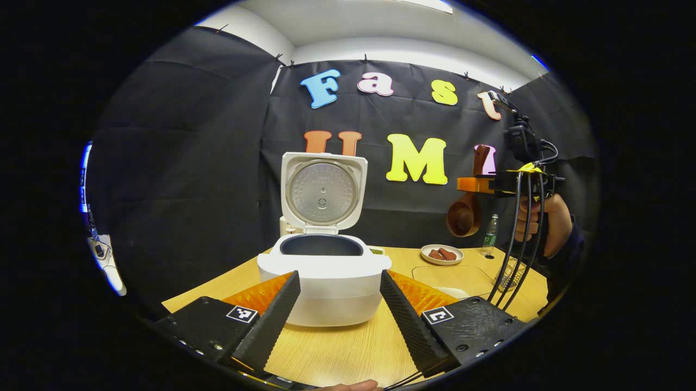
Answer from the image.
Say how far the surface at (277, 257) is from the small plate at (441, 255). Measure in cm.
62.9 cm.
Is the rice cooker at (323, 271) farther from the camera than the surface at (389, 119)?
Nope.
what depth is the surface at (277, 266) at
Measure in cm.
20.9 cm.
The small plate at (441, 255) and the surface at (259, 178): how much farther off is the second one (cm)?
25.3 cm.
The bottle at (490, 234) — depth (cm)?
53.3 cm.
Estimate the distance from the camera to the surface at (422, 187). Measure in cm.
81.9 cm.
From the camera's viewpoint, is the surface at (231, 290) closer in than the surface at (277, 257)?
Nope.
